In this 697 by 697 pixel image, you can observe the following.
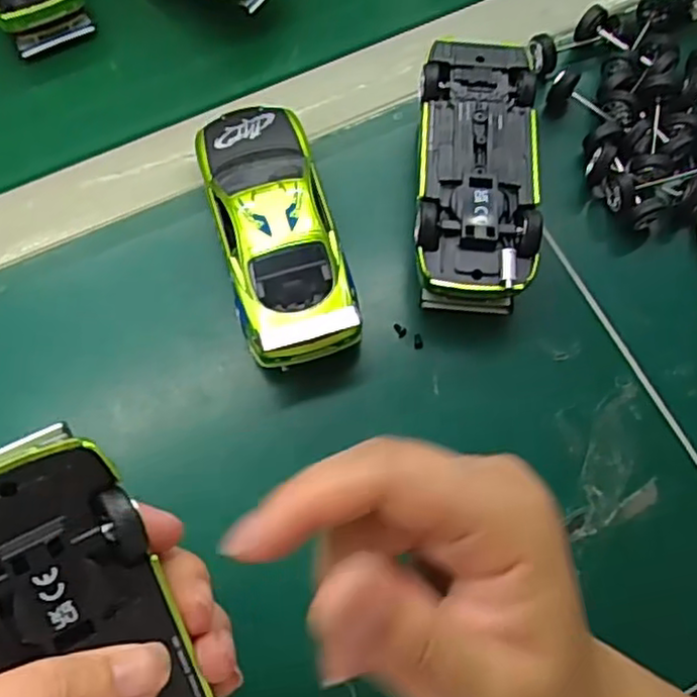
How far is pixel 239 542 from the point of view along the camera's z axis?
0.17 meters

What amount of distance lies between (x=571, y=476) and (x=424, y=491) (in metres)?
0.16

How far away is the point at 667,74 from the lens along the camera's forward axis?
1.122ft

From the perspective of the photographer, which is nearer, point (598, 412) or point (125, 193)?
point (598, 412)

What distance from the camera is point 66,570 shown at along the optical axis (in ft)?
0.59

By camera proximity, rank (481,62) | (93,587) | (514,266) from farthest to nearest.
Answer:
(481,62)
(514,266)
(93,587)

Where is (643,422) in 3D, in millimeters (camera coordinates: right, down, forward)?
(131, 33, 311)

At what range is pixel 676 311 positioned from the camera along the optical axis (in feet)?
1.08

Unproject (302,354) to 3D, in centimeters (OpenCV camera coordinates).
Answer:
(-2.0, 0.2, 30.3)

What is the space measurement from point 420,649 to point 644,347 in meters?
0.23

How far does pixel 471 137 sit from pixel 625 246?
9.6cm

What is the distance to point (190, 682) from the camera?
0.20 m

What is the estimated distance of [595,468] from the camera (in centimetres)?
30.4

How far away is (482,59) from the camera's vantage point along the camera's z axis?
13.00 inches

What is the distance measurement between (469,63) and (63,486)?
0.850 ft

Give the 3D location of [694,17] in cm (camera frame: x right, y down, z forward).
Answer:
(18.6, -17.8, 37.7)

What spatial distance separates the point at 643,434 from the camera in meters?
0.31

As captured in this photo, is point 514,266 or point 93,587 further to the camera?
point 514,266

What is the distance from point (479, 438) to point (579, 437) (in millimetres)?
44

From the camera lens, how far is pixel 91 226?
344mm

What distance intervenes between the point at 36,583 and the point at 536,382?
22.2 cm

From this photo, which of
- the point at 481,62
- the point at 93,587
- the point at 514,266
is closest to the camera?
the point at 93,587
